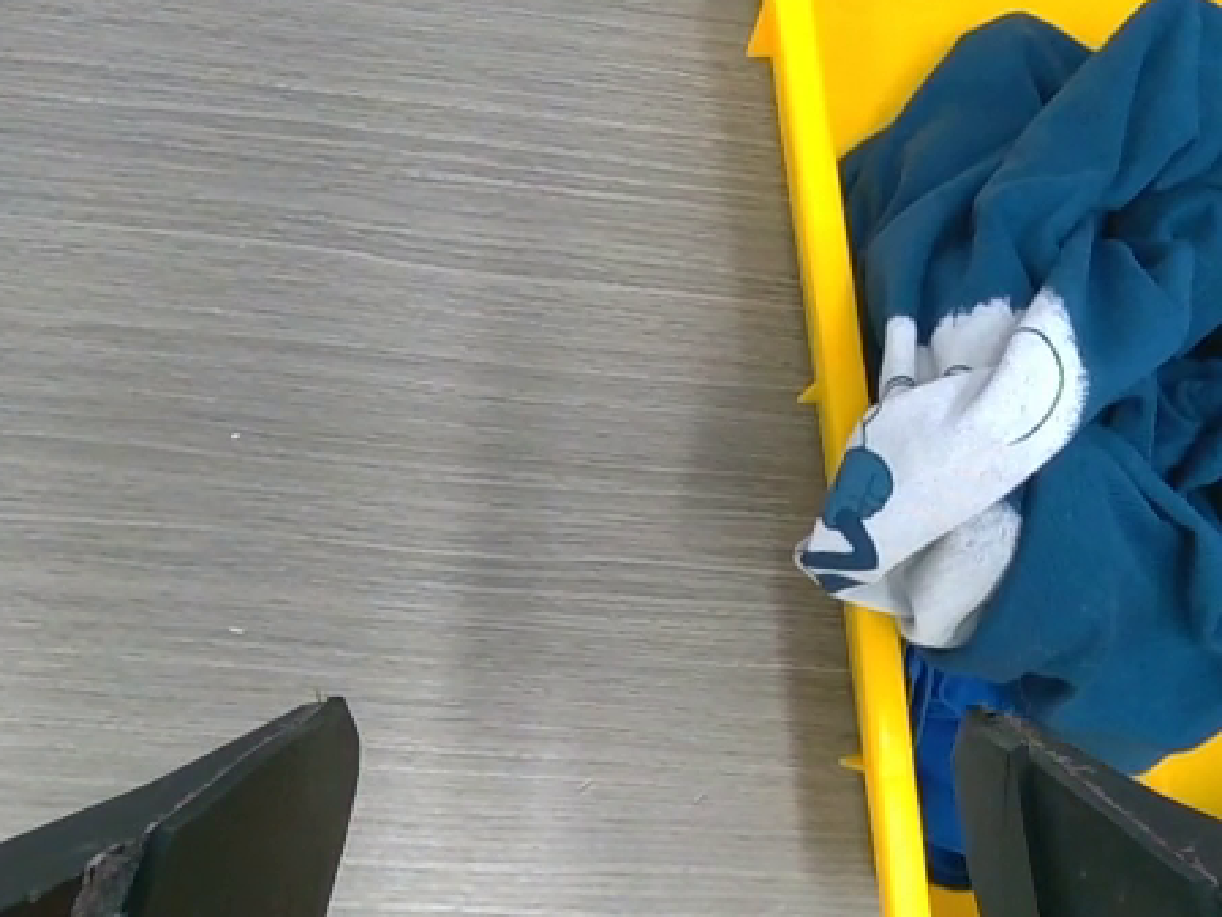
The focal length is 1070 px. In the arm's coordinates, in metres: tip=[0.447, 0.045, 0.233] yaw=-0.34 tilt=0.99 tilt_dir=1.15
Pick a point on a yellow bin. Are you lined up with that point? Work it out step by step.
Yellow bin: pixel (815, 205)
Going straight down, the gripper lands at: (592, 733)
Offset right in the image ≈ 0.061 m
Offset up in the image ≈ 0.157 m
Image right, in the arm's axes = (cos(yaw), sin(yaw)) = (cos(-0.34), sin(-0.34)) = (0.943, -0.333)
Image up, in the arm's axes = (-sin(yaw), cos(yaw)) = (0.333, 0.943)
Move = offset right × image right + offset up × image up = 0.061 × (0.943, -0.333) + 0.157 × (0.333, 0.943) = (0.110, 0.128) m
Target = tip + move = (0.447, 0.045) + (0.110, 0.128) = (0.557, 0.173) m
Distance to move = √(0.110² + 0.128²) = 0.169 m
Lined up (within 0.02 m)? 0.169 ≥ 0.02, so no
